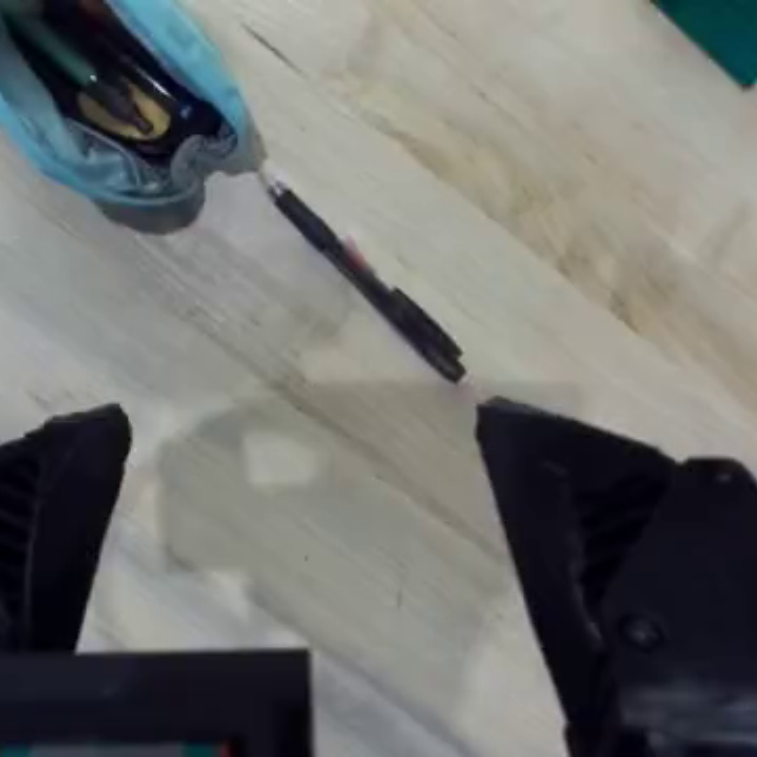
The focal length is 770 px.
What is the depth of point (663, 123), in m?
0.393
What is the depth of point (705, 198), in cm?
39.4
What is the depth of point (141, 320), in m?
0.382
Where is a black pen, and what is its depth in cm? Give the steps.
Position in the image: (362, 282)
Edge pixels: (263, 174), (464, 374)
Apparent size = sqrt((464 - 263)^2 + (374 - 174)^2) = 284 px
Physical size: about 14.1 cm
Depth = focal length * physical size / apparent size = 770 * 14.1 / 284 = 38.2 cm
